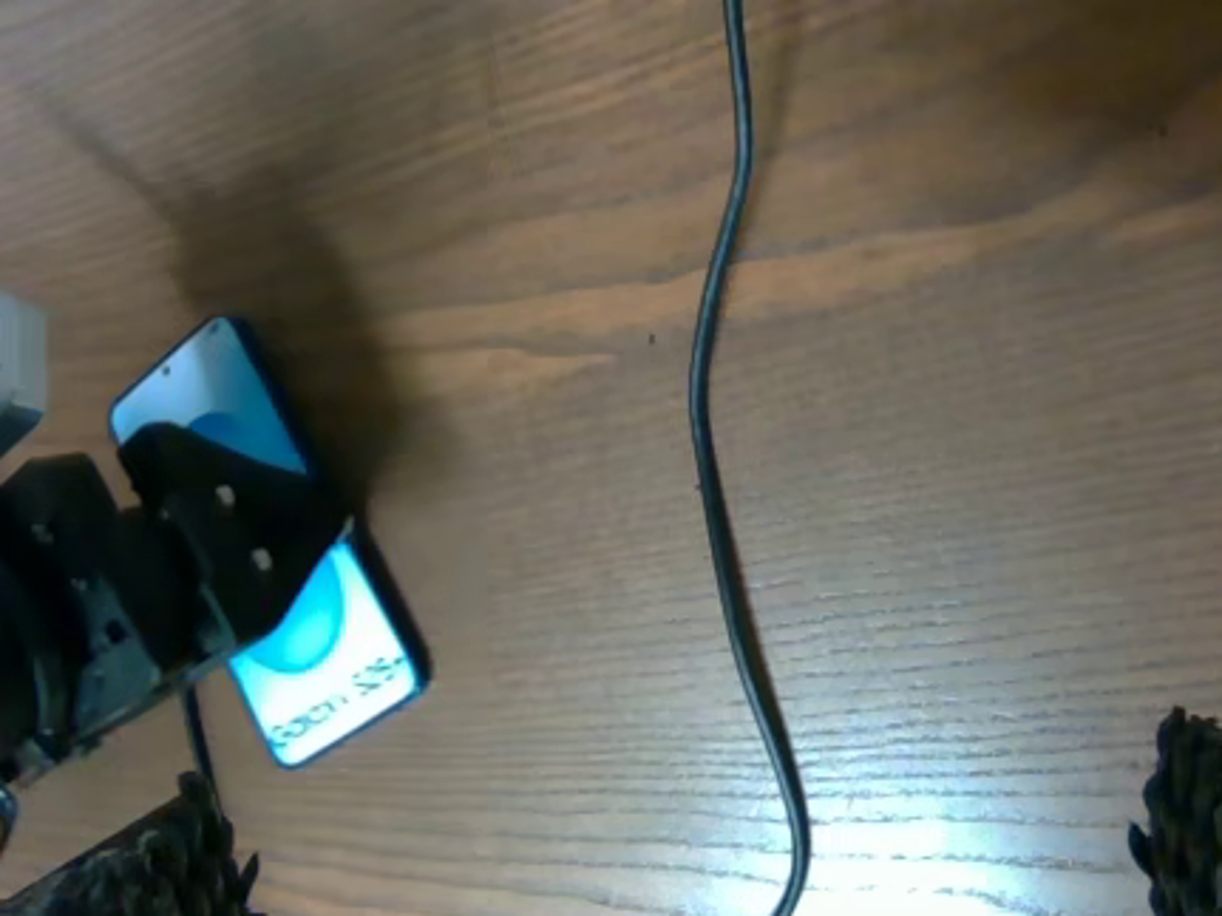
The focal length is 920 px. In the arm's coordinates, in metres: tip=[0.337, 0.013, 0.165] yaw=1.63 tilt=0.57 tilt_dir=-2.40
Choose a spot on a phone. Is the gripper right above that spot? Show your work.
Phone: pixel (333, 670)
Going straight down, the gripper lands at: (896, 636)
Gap right in the image ≈ -0.191 m
Gap up in the image ≈ -0.023 m
Image right, in the arm's axes = (cos(yaw), sin(yaw)) = (cos(1.63), sin(1.63)) = (-0.059, 0.998)
Image up, in the arm's axes = (-sin(yaw), cos(yaw)) = (-0.998, -0.059)
Move = gap right × image right + gap up × image up = -0.191 × (-0.059, 0.998) + (-0.023) × (-0.998, -0.059) = (0.034, -0.189) m
New position = tip + move = (0.337, 0.013) + (0.034, -0.189) = (0.371, -0.176) m
Length of the move = √(0.034² + (-0.189)²) = 0.192 m
Lined up (within 0.02 m)? 0.192 ≥ 0.02, so no
